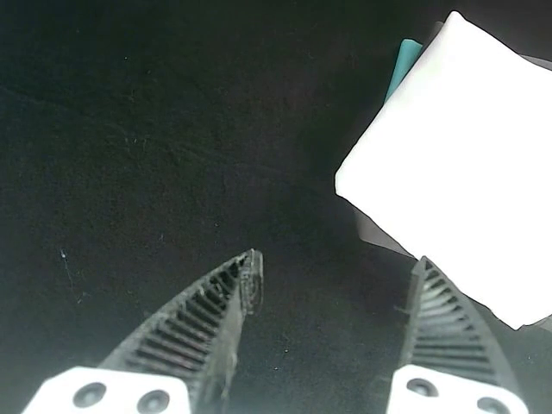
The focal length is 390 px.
**What distance is the surface at <164, 358> from the camera at? Use a full sentence.**
In camera coordinates, the surface at <164, 358> has a depth of 9 centimeters.

**Depth check: is the surface at <58, 233> in front of the surface at <375, 220> from the camera's point of view? True or false?**
False.

**Which lies at the greater depth: the surface at <442, 242> or the surface at <30, 25>? Use a full sentence.**
In this photo, of the surface at <442, 242> and the surface at <30, 25>, the more distant one is the surface at <30, 25>.

**distance camera the surface at <141, 215>
Use a full sentence.**
The surface at <141, 215> has a depth from the camera of 29 centimeters.

**If I'm looking through this camera, how far away is the surface at <68, 296>? Use a full sentence.**
From the viewpoint of this photo, the surface at <68, 296> is 29 centimeters away.

